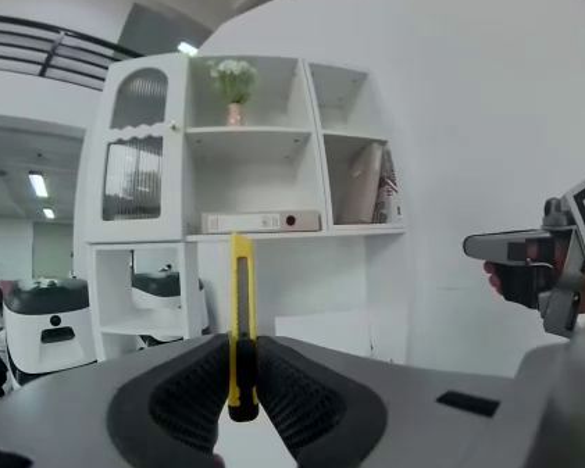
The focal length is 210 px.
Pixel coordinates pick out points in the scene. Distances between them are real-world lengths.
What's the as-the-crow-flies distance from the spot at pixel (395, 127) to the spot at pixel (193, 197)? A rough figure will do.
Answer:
Roughly 93cm
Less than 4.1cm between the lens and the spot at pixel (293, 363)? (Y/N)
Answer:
N
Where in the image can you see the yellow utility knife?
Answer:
(241, 297)
